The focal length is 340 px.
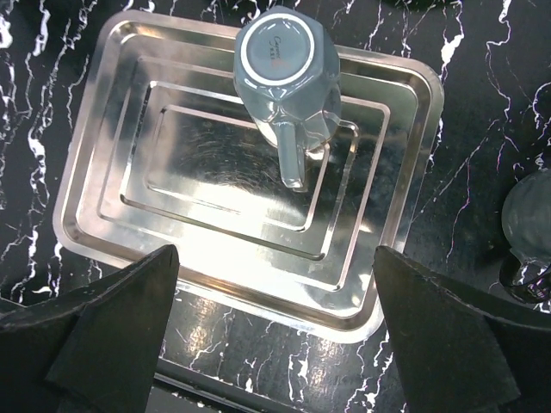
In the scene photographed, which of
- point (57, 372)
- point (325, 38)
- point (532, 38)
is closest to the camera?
point (57, 372)

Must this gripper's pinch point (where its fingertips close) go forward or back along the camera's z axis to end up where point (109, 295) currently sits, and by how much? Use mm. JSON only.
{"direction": "back", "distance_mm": 59}

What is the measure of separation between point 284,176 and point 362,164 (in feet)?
0.28

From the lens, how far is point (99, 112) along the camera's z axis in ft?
1.17

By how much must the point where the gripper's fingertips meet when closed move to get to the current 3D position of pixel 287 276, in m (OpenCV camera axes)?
(0.010, 0.043, 0.169)

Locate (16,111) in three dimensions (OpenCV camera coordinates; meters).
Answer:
(-0.298, -0.112, 0.378)

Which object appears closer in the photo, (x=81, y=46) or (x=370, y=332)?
(x=370, y=332)

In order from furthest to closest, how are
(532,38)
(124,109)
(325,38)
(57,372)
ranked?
(124,109)
(532,38)
(325,38)
(57,372)

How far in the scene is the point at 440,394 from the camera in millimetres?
88

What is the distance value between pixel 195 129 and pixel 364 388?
0.29 m

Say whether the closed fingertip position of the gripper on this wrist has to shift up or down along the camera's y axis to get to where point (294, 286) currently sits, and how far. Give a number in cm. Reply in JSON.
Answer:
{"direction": "down", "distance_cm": 5.2}

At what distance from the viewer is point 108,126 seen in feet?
1.17

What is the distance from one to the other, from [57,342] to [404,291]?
98mm

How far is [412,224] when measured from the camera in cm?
30.0

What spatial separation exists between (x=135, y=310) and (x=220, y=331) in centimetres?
24.1

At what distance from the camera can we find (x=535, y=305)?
28.0 centimetres

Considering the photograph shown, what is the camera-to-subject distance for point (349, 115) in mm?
312

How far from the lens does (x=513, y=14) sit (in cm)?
29.0

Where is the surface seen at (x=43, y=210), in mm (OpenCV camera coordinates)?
(-260, 0, 369)

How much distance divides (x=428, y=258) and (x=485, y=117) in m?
0.13

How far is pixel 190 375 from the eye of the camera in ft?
1.10

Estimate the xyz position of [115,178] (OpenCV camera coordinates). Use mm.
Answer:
(-172, -33, 353)

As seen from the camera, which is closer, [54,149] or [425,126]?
[425,126]

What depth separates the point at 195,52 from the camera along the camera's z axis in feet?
1.12

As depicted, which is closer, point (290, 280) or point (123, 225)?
point (290, 280)

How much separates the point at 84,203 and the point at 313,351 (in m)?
0.28

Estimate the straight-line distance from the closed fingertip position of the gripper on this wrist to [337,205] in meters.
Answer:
0.17
